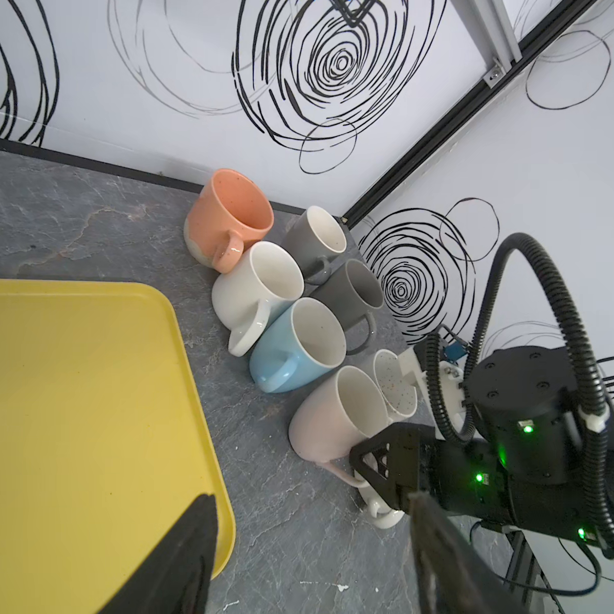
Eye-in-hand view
Vertical direction of the orange mug at [231, 216] from the handle at [244, 335] in the frame: up
If the robot picked up the yellow tray at [22, 455], it would carry it to the orange mug at [231, 216] by moving it to the right in the frame.
The side of the image the white mug at [261, 286] must move toward to reach the yellow tray at [22, 455] is the left.
In the image, the yellow tray at [22, 455] is, relative to the blue mug at [299, 350], on the left.
